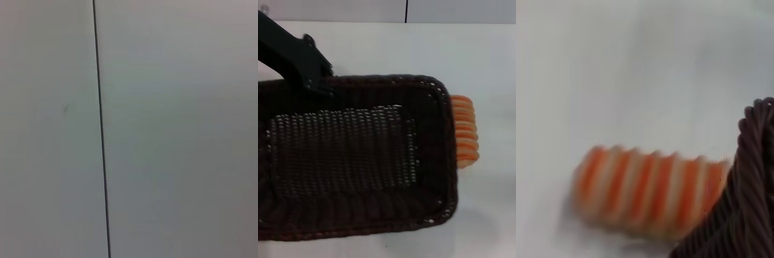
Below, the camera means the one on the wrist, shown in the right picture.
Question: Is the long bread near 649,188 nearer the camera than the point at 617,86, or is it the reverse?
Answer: The long bread near 649,188

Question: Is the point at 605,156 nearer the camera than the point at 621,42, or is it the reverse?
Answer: The point at 605,156

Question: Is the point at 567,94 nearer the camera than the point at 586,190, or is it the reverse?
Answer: The point at 586,190

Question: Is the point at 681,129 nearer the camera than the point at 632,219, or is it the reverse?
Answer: The point at 632,219

